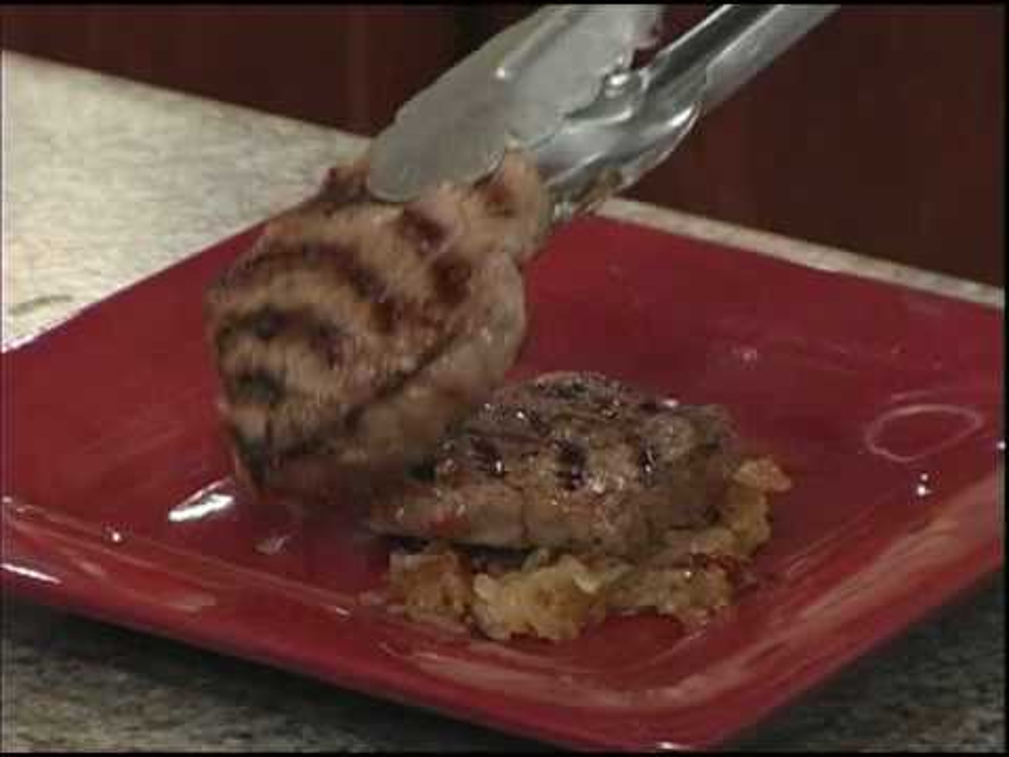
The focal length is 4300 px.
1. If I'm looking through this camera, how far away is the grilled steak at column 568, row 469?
Around 105.3 centimetres
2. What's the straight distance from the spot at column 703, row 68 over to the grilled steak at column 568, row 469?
Around 12.0 centimetres
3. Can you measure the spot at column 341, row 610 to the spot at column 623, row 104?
Around 14.7 centimetres
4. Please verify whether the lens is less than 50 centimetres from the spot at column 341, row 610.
No
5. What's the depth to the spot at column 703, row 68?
Around 110.5 centimetres
